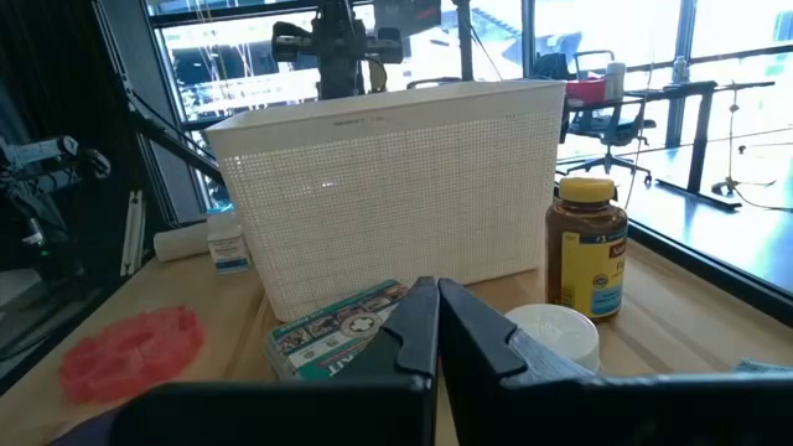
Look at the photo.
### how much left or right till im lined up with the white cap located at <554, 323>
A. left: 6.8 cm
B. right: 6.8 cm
B

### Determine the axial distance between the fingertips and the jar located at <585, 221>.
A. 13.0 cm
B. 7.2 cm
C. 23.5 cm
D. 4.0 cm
C

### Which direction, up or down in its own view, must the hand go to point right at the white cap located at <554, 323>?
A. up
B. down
B

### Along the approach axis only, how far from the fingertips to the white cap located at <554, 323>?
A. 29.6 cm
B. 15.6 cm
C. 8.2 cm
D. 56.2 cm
C

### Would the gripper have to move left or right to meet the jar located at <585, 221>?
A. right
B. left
A

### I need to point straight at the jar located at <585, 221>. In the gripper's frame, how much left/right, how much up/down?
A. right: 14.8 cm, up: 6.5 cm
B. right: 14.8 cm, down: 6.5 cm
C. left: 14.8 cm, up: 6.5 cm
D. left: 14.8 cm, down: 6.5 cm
B

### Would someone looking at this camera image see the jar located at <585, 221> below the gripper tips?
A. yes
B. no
B

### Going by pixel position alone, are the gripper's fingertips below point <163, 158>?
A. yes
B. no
A

